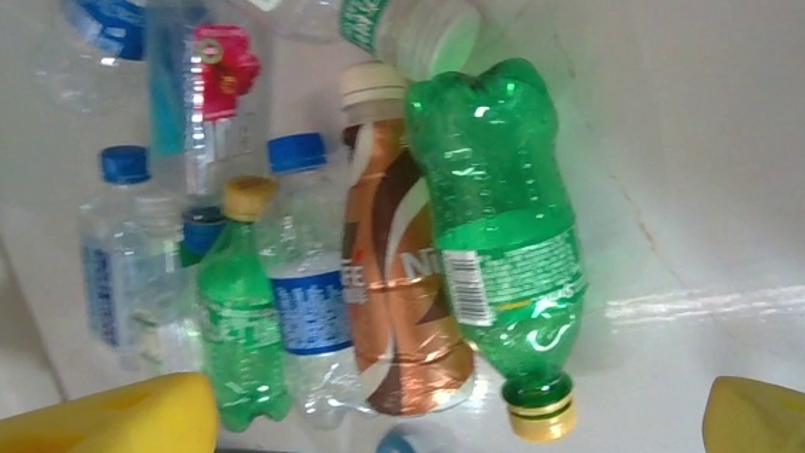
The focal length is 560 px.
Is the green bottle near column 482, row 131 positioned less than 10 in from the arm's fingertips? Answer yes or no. yes
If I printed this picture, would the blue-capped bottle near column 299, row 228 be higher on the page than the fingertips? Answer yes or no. yes
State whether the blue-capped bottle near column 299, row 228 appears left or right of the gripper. left
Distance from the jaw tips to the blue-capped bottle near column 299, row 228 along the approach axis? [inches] 7.0 in
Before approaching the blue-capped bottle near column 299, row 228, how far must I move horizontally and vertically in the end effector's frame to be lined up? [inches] left: 3.2 in, down: 2.6 in
